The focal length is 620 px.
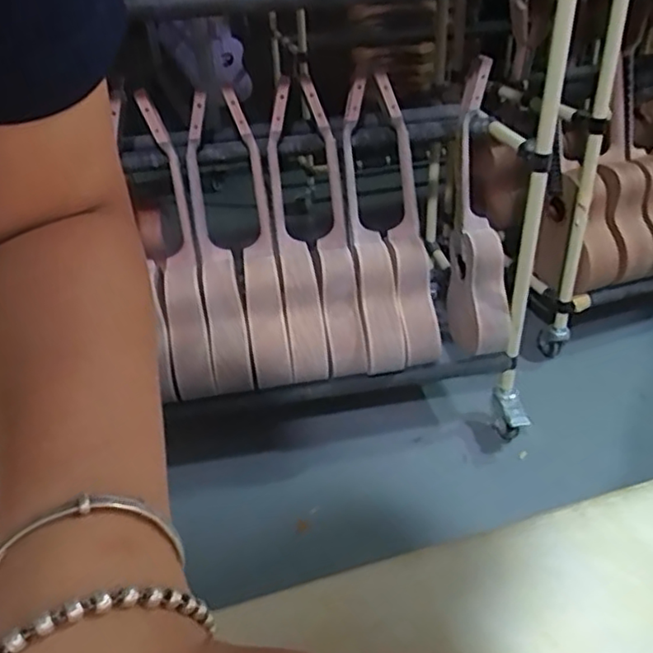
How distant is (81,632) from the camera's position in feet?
0.459

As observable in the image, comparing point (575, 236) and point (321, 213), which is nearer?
point (575, 236)

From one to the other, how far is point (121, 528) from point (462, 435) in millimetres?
1260

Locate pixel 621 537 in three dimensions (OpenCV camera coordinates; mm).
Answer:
(128, 92, 270)

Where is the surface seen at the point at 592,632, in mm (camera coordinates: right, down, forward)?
(103, 118, 240)

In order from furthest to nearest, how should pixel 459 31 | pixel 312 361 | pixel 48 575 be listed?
pixel 459 31 > pixel 312 361 > pixel 48 575

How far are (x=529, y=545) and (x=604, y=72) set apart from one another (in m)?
1.297

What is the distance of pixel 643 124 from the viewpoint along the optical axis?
6.376ft

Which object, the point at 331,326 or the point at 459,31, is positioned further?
the point at 459,31

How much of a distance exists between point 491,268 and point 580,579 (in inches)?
40.83

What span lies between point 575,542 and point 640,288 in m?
1.438

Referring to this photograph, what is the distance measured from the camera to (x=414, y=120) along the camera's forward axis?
1341mm

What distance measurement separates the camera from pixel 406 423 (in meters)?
1.430

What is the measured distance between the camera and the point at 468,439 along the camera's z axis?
4.449 ft

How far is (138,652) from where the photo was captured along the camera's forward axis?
0.140m

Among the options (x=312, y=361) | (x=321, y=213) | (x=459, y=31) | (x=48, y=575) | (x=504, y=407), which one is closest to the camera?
(x=48, y=575)

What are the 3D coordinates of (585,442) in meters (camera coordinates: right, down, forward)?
(0.646, 0.288, 1.548)

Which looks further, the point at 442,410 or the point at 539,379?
the point at 539,379

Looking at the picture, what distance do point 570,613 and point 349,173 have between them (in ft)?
3.504

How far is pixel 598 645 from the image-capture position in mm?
236

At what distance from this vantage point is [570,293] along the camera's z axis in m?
1.465

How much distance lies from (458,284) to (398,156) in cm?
30.2

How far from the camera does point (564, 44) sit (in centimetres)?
103.5
